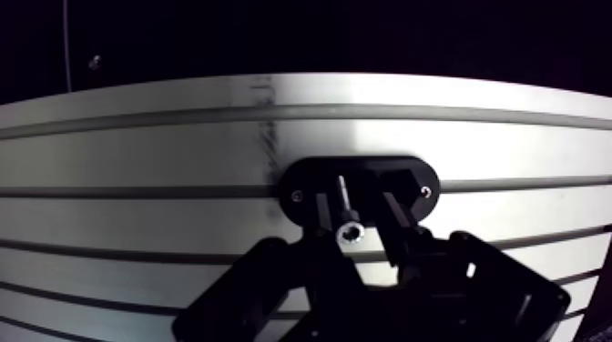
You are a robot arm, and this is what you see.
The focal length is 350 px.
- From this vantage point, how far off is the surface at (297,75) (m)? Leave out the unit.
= 0.204
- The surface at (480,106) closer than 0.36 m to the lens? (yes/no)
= Yes
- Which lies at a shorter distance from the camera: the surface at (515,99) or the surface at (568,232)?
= surface at (515,99)
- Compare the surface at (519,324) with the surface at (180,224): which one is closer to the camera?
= surface at (519,324)
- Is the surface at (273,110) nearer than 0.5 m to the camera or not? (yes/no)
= Yes
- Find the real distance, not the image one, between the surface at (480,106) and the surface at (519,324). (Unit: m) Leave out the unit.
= 0.161
